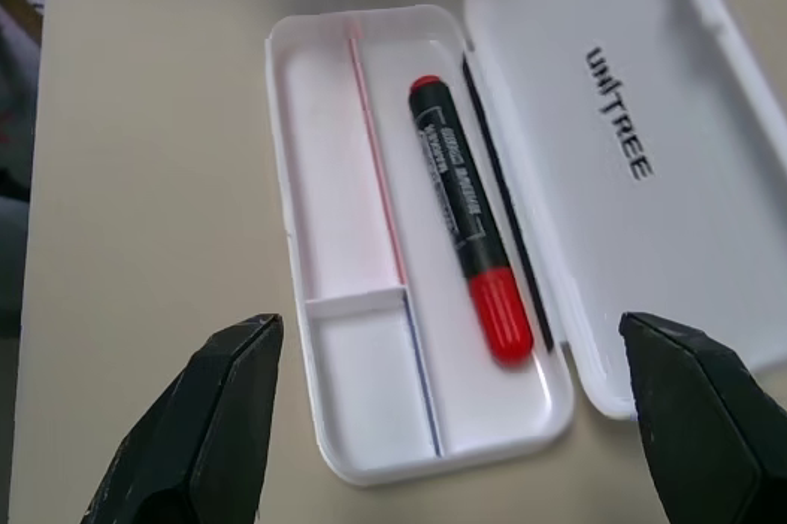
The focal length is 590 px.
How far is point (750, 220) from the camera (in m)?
0.153
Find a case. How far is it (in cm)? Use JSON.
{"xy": [662, 193], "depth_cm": 17.9}
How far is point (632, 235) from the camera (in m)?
0.188
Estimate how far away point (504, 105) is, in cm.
24.3
